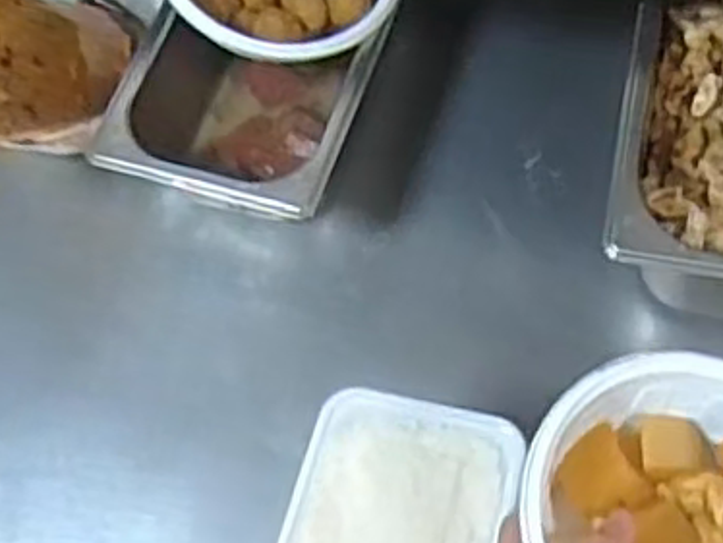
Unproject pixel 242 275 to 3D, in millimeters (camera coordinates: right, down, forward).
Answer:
(-83, 2, 793)

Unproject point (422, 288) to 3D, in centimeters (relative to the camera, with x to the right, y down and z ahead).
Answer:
(4.4, 1.2, 78.5)

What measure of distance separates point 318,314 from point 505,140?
186mm

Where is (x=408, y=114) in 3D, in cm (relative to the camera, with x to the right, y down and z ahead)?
(3.7, -11.9, 82.9)

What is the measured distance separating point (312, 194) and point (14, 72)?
0.201 metres

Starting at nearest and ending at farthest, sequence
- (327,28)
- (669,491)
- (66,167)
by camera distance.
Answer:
(669,491) → (327,28) → (66,167)

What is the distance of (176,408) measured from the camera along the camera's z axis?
75.4 centimetres

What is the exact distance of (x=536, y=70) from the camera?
0.796m

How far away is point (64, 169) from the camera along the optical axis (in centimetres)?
84.0

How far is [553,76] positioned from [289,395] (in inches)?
11.73

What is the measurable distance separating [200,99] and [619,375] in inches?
16.80

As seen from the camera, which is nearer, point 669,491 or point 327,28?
point 669,491

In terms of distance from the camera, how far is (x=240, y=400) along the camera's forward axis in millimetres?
757

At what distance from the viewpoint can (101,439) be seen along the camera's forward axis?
74.6 centimetres

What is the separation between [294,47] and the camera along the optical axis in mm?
741

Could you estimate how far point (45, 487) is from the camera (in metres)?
0.742

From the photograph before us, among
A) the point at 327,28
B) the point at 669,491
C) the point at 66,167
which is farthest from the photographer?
the point at 66,167

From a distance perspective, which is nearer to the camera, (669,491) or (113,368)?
(669,491)

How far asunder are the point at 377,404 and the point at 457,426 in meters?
0.045

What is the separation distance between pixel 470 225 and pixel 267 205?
157mm

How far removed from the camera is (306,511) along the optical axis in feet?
1.914

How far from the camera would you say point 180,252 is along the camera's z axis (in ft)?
2.627
